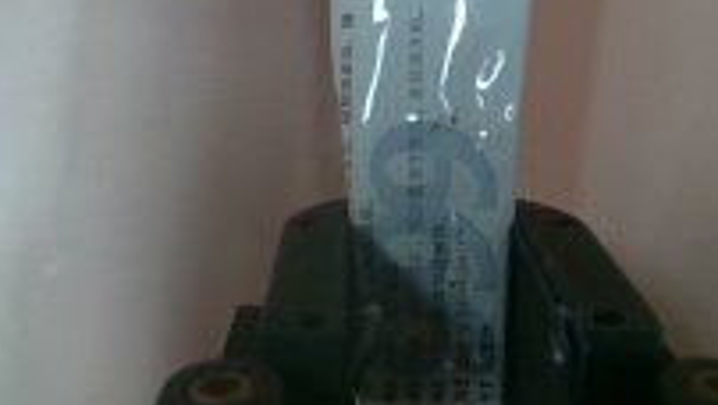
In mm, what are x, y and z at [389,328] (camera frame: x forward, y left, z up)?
(92, -4, -15)

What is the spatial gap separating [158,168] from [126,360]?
0.039 m

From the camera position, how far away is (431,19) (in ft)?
0.292

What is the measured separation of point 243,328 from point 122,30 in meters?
0.076

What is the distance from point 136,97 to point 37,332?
1.90 inches

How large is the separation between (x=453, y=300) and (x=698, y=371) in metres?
0.029

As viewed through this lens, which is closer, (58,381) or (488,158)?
(488,158)

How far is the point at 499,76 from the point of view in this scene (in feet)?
0.296

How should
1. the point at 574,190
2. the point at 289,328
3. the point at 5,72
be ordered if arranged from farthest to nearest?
the point at 574,190 > the point at 5,72 > the point at 289,328

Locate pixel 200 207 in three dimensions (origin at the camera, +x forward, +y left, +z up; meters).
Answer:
(0.150, 0.031, -0.001)

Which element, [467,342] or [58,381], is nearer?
[467,342]

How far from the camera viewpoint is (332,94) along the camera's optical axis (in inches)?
6.03

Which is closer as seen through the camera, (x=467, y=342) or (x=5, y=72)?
(x=467, y=342)

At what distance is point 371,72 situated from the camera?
0.295 feet

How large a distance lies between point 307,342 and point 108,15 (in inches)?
3.56

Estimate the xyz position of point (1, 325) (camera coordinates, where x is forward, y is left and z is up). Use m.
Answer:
(0.143, 0.067, -0.023)

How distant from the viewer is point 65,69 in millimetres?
139

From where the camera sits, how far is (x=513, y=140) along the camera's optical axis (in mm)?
92

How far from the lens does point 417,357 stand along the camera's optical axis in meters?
0.092

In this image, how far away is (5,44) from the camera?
0.135 meters

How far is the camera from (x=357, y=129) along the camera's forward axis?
91mm

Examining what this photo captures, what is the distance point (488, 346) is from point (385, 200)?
0.071ft

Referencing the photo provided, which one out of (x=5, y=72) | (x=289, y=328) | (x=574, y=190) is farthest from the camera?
(x=574, y=190)
